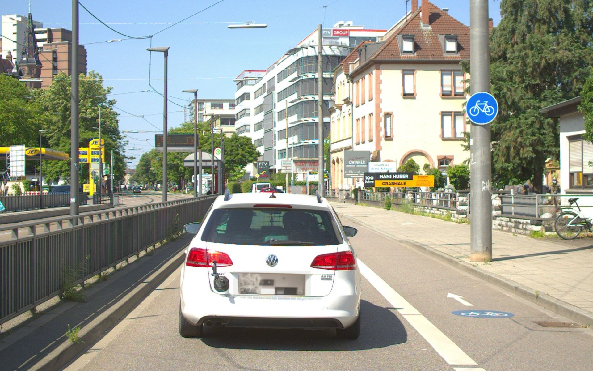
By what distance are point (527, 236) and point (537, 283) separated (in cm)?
1148

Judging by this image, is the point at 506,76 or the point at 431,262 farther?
the point at 506,76

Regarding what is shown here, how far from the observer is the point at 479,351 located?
33.6 feet

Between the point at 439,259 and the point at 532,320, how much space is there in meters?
10.2

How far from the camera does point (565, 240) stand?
2576 cm

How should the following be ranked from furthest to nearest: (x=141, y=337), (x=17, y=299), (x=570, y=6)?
(x=570, y=6) > (x=141, y=337) > (x=17, y=299)

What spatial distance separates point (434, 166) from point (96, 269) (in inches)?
2426

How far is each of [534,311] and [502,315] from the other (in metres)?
0.49

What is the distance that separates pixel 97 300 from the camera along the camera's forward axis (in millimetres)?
12836

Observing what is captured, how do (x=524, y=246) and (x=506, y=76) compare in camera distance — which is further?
(x=506, y=76)

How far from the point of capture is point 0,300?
30.4 feet

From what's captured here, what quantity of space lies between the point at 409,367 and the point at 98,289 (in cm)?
601

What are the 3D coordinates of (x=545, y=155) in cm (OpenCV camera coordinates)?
(1047, -109, 4419)

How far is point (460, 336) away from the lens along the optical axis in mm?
11380

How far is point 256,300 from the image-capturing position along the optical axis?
9.21 metres

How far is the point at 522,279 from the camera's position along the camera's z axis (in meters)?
17.4

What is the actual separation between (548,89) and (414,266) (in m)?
27.9

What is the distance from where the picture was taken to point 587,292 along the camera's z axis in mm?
15059

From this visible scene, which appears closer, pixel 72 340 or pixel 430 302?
pixel 72 340

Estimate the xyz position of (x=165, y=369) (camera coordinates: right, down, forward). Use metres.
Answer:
(-1.09, 1.57, 8.95)

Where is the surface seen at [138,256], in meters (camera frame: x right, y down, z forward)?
(-2.71, 1.28, 18.35)

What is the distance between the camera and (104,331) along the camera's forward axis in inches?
414

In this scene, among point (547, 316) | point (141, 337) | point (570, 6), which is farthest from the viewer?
point (570, 6)
